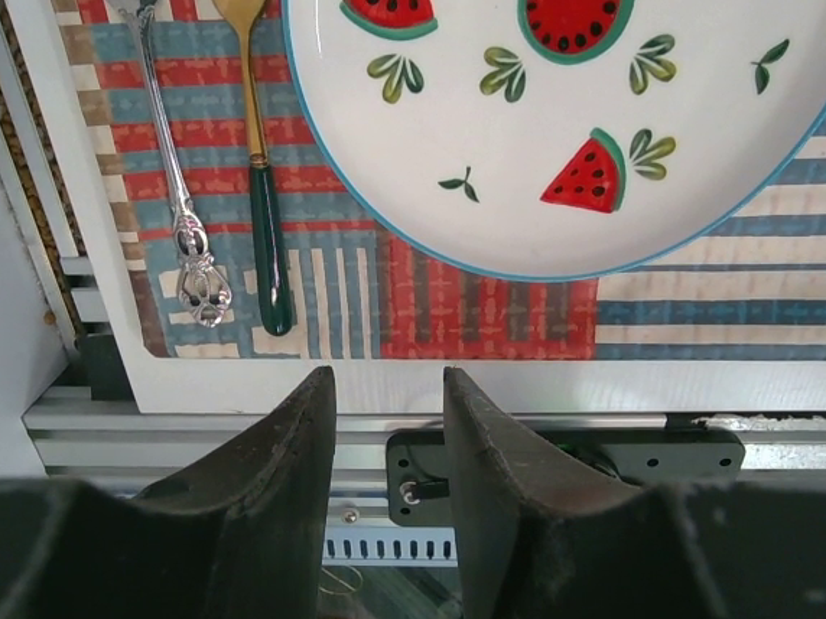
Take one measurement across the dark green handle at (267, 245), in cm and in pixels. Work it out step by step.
Physical size ≈ 8.0 cm
Edge pixels: (258, 167), (279, 334)
Size in the image = √((279 - 258)² + (334 - 167)²) = 168 px
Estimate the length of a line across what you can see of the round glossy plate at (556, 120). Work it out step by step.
Physical size ≈ 19.2 cm
Edge pixels: (309, 121), (815, 121)
Size in the image = 815 - 309 = 506 px
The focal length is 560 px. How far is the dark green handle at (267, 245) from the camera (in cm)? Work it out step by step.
Distance = focal length · physical size / size in the image = 560 · 8.0 / 168 = 26.7 cm
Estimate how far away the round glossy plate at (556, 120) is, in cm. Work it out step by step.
Distance = focal length · physical size / size in the image = 560 · 19.2 / 506 = 21.2 cm
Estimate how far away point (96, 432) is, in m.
0.337
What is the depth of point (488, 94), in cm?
22.2
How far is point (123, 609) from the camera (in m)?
0.041
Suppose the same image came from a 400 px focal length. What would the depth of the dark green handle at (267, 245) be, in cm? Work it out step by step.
Distance = focal length · physical size / size in the image = 400 · 8.0 / 168 = 19.0 cm
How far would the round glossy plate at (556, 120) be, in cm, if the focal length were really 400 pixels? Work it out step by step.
Distance = focal length · physical size / size in the image = 400 · 19.2 / 506 = 15.2 cm
